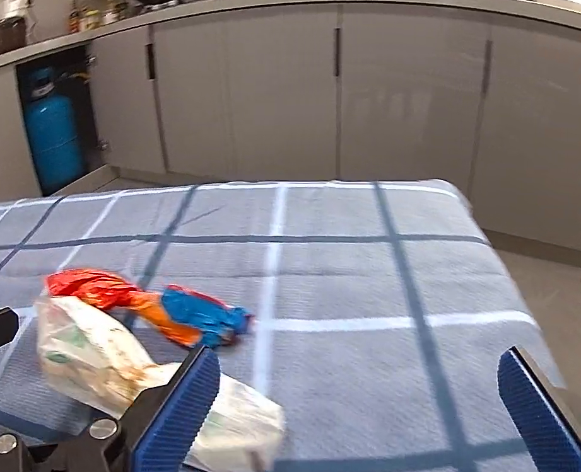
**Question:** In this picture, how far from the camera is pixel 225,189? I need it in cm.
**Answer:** 43.2 centimetres

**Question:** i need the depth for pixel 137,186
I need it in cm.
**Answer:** 183.7 centimetres

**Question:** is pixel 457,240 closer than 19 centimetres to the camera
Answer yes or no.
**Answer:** no

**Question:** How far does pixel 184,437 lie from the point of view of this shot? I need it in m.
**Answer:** 0.086 metres

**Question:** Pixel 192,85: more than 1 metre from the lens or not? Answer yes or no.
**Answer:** yes

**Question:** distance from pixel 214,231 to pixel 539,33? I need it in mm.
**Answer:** 942 millimetres

